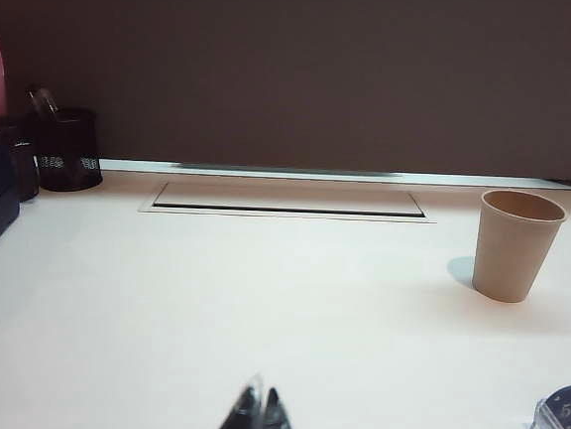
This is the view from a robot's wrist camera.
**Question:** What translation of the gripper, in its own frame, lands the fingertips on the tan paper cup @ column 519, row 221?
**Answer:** 19.6 cm to the right, 10.9 cm down, 28.4 cm forward

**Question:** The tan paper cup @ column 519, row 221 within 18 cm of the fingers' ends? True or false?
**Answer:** false

